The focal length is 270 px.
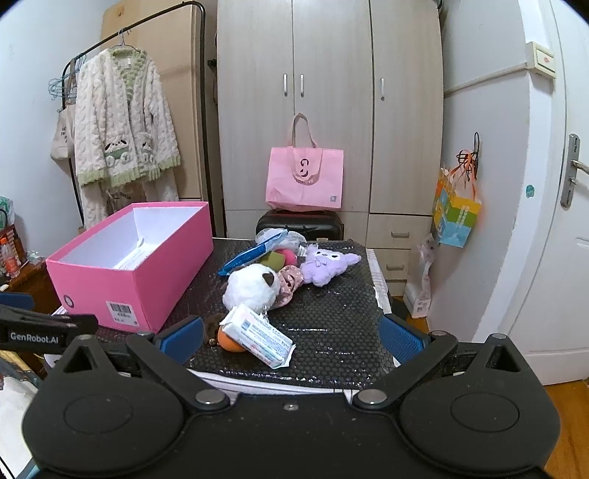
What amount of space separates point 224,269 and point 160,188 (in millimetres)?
1060

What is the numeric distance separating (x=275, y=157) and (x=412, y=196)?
67.6 centimetres

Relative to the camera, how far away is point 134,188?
1358mm

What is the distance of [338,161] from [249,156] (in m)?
0.41

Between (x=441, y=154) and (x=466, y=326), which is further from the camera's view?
(x=441, y=154)

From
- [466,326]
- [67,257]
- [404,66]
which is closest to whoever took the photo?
[67,257]

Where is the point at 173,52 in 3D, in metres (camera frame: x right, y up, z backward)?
(-0.619, 1.071, -1.050)

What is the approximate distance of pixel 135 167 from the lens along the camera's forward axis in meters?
1.01

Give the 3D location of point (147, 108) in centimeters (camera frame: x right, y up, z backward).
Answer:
(-67.8, 69.9, -102.9)

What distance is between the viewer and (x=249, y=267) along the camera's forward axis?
1.233 ft

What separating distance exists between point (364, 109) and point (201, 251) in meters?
0.97

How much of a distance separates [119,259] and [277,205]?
0.74 metres

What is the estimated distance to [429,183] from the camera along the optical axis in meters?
1.18

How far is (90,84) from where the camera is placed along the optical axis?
70.8 centimetres

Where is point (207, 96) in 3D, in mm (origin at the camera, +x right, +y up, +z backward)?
(-456, 872, -1264)

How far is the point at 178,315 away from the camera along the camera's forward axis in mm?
395

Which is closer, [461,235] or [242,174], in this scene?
[461,235]

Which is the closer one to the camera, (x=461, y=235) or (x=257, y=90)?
(x=461, y=235)

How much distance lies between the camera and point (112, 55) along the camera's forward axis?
0.74 m

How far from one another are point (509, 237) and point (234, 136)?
3.796 feet

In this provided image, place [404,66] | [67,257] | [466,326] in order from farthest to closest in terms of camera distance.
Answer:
[404,66] → [466,326] → [67,257]

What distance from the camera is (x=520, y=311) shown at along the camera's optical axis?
666mm

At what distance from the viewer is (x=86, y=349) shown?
6.4 cm
